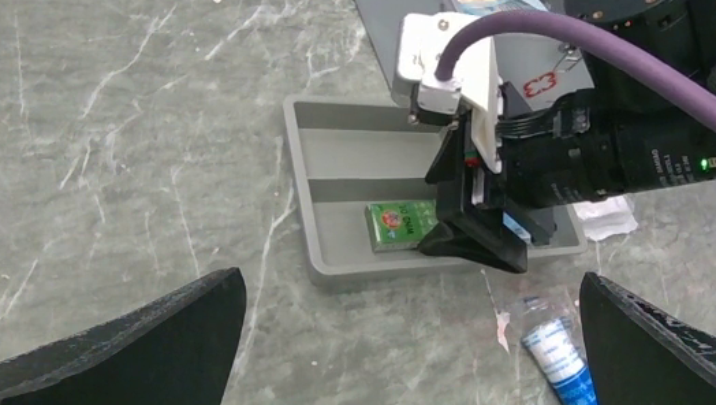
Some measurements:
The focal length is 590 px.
Q1. Depth estimate for the spot at (7, 285), please. Answer in cm. Round it.
A1. 36 centimetres

Q2. What's the range from the camera to the spot at (653, 242) in cm? Round it.
A2. 55 centimetres

Q3. how far away is the spot at (49, 379) from the camera in this shot
Answer in cm. Round it.
A3. 8 centimetres

Q4. Work out which of the spot at (25, 226) and the spot at (477, 151) is closer to the camera.
A4. The spot at (477, 151)

Q5. How far off is the spot at (2, 74) from whoever took this picture in cm? Round it.
A5. 42 centimetres

Q6. Tell me how far into the scene the spot at (339, 231) sits, measured from the camera. Answer in cm. Round it.
A6. 44 centimetres

Q7. I'm wondering how far the spot at (653, 242) is from the spot at (25, 226). Answer in cm. Round it.
A7. 52 centimetres

Q8. Quick check: how far is the spot at (2, 74) from the spot at (7, 285) in cm? Round it.
A8. 15 centimetres

